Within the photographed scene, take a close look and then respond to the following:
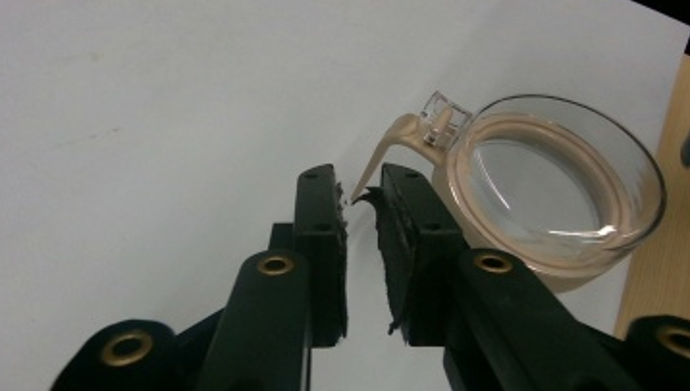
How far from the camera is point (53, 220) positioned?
0.723 feet

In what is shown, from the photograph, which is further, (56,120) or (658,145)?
(658,145)

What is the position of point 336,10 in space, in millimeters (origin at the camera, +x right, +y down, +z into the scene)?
(-8, -164, 374)

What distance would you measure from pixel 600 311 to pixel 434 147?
0.563ft

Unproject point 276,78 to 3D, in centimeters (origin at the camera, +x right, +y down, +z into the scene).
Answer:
(-5.2, -8.8, 31.3)

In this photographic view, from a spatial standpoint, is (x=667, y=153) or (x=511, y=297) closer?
(x=511, y=297)

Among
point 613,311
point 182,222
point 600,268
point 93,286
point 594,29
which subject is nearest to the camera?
point 600,268

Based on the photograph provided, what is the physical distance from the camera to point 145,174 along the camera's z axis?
24.8 centimetres

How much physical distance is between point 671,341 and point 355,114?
0.26m

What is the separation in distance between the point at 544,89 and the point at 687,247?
16.0 centimetres

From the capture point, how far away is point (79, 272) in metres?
0.21

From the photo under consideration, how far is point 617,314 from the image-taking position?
264mm

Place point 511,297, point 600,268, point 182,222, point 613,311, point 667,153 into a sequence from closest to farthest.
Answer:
point 511,297 → point 600,268 → point 182,222 → point 613,311 → point 667,153

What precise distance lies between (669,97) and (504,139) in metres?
0.31

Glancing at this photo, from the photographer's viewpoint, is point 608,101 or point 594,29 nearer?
point 608,101

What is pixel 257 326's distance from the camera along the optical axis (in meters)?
0.06

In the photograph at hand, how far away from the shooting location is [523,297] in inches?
2.66

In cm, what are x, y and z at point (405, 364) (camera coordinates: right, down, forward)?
(3.2, 8.9, 21.8)

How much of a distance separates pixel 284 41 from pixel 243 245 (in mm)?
183

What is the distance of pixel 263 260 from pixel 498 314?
4.1 centimetres

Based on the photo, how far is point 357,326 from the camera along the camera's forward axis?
0.23 meters

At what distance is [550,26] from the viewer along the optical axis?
425 mm

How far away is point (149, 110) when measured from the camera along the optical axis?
27.3cm
